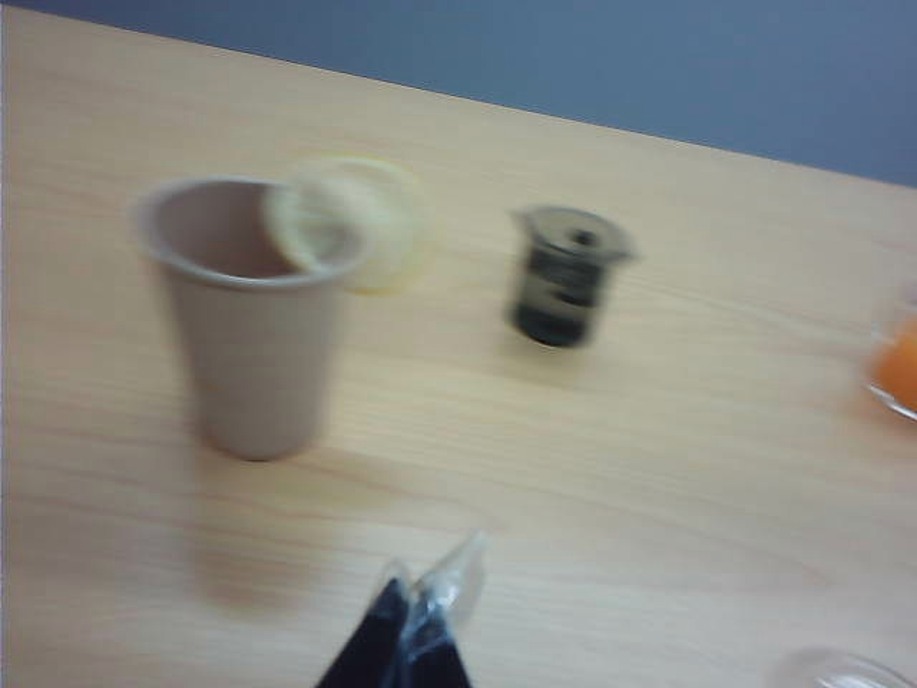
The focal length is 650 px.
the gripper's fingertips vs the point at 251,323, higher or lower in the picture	Lower
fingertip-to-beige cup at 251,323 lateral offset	Left by 6.3 cm
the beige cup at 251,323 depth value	21.2 cm
